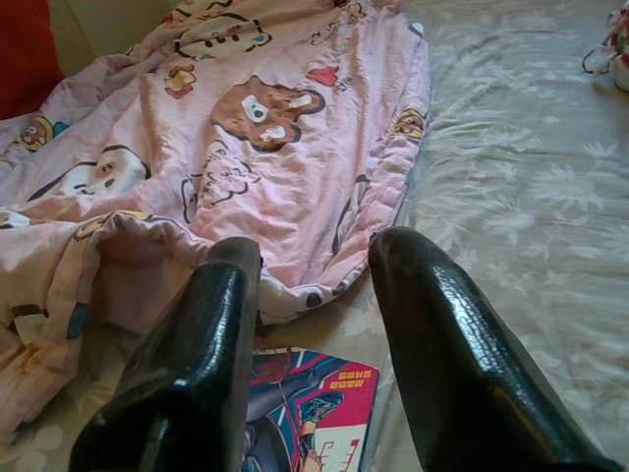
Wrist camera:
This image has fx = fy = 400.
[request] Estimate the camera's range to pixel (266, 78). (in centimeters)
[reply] Pixel (266, 78) lies at roughly 75.0 centimeters from the camera.
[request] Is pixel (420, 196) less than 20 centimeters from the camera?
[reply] no
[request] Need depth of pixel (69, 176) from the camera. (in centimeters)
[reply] The estimated depth of pixel (69, 176) from the camera is 58.6 centimeters.
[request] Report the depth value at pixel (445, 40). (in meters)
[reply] The estimated depth of pixel (445, 40) from the camera is 0.844 meters.
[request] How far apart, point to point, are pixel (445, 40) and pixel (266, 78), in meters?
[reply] Pixel (266, 78) lies at a distance from pixel (445, 40) of about 0.404 meters.
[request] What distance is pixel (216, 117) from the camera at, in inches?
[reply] The z-distance from the camera to pixel (216, 117) is 25.8 inches.
